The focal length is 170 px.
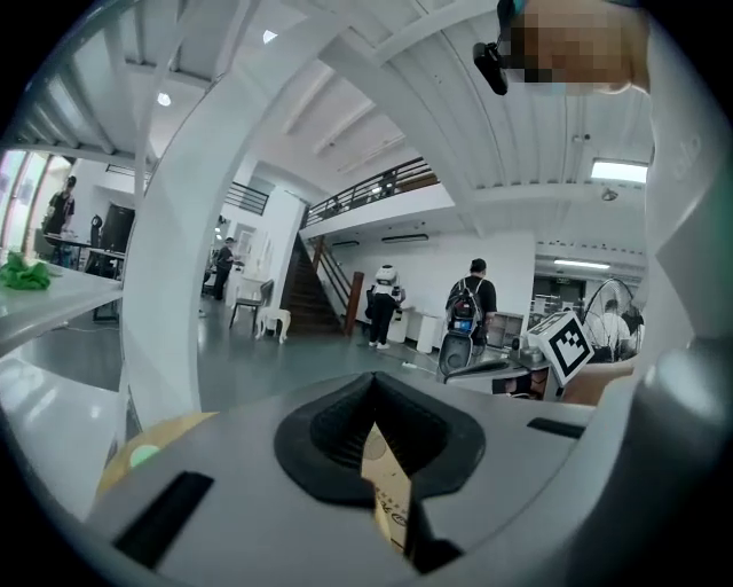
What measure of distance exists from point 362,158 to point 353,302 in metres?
5.297

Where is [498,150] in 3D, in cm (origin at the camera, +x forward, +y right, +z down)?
(130.6, 142.2, -152.7)

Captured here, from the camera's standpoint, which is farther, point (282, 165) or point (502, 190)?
point (282, 165)

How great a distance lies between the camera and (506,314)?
8.586 feet

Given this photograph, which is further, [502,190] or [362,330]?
[362,330]

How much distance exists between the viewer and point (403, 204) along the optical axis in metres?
2.943

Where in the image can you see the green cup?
(143, 455)

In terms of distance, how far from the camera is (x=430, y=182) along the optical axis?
289.0cm

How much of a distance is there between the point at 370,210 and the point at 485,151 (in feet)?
8.104

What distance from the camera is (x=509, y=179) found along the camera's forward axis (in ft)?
5.399

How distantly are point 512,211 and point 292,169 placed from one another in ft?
20.721

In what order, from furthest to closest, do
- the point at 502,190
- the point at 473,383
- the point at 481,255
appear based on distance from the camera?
the point at 481,255 > the point at 502,190 > the point at 473,383

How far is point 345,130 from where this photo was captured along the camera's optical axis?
4155 mm

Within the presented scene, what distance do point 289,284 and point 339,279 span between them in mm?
1753

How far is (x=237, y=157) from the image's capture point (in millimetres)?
416

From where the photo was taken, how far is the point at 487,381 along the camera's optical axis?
17.3 cm

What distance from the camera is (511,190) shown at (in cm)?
173.0

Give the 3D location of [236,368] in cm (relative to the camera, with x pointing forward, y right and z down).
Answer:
(128.9, -123.4, 73.6)
